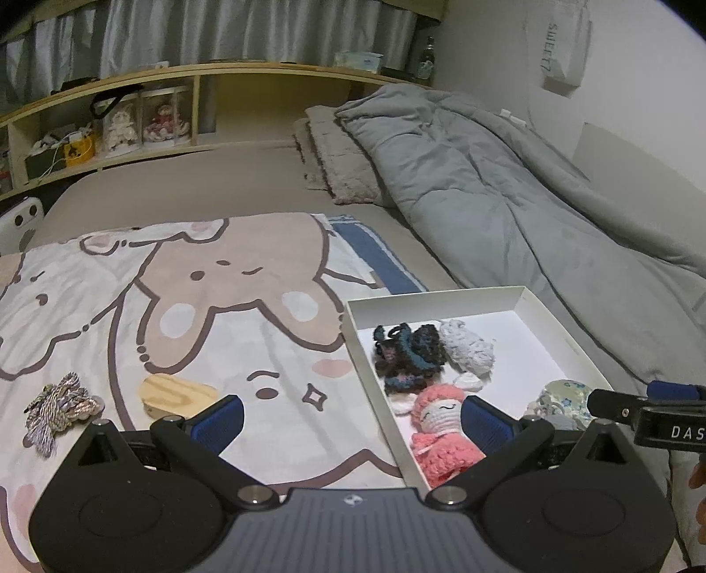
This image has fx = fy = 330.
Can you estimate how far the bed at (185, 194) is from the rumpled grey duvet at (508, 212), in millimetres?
713 millimetres
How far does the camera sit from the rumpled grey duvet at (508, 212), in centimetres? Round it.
58 centimetres
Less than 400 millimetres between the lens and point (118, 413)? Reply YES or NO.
YES
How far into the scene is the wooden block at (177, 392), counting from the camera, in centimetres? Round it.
29 centimetres
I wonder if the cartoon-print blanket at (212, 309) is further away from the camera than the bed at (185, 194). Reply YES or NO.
NO
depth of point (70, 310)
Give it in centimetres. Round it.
34 centimetres
